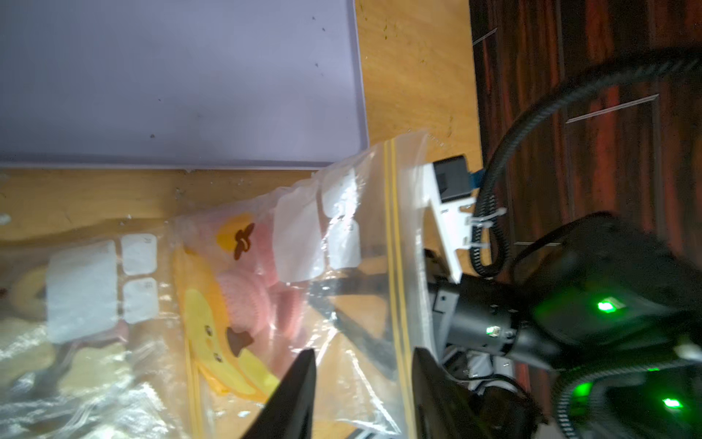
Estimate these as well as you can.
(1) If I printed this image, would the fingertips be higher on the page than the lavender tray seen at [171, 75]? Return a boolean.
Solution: false
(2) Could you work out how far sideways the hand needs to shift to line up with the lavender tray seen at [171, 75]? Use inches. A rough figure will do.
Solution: left: 6 in
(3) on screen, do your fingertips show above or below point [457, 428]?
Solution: above
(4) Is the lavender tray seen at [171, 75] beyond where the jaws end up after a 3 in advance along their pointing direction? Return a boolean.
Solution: true
